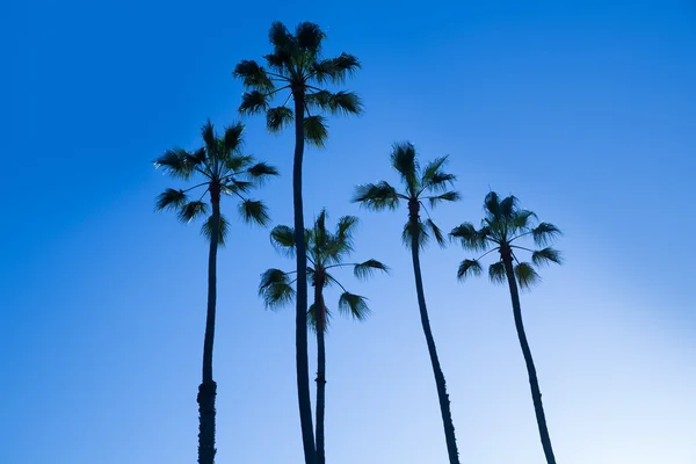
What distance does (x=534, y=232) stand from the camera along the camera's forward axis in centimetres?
2848

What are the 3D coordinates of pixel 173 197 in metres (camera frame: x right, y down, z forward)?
(-6.34, -1.24, 25.88)

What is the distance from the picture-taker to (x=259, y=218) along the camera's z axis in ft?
85.6

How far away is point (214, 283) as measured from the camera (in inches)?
910

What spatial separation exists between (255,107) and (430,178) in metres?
7.67

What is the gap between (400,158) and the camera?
1107 inches

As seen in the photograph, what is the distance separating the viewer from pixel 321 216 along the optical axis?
92.3ft

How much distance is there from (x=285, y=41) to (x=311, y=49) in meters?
0.89

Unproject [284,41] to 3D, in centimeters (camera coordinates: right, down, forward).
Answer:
(-211, -637, 2380)

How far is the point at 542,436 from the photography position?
2506 cm

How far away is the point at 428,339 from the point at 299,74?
1034cm

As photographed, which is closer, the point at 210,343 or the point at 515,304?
the point at 210,343

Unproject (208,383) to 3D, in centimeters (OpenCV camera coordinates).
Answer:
(-412, 446, 2100)

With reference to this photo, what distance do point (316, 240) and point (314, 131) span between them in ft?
14.9

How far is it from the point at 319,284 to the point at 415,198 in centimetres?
514

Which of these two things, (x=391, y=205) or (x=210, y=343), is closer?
(x=210, y=343)

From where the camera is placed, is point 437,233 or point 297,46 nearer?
point 297,46

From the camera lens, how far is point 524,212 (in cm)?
2831

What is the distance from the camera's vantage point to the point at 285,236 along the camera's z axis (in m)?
27.5

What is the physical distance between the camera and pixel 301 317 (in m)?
19.8

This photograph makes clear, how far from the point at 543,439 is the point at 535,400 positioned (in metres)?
1.35
